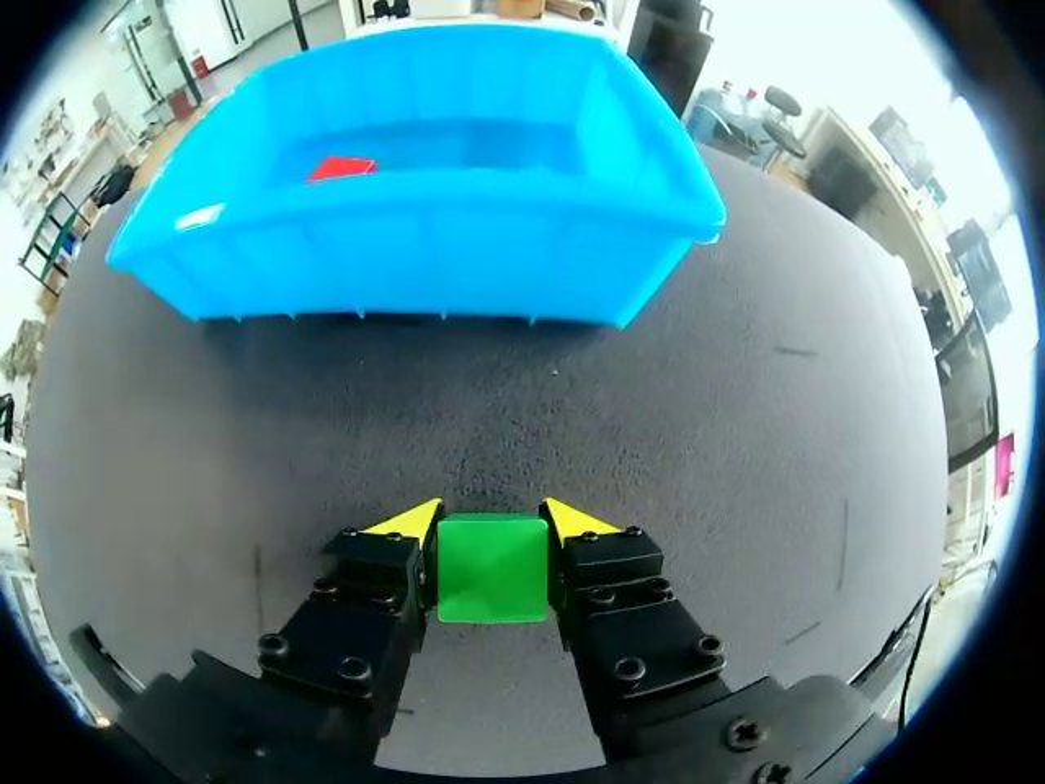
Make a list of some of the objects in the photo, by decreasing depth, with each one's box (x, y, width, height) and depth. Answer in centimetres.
red block: [307, 155, 70, 28]; 11.9 cm
blue plastic bin: [108, 23, 617, 304]; 8.7 cm

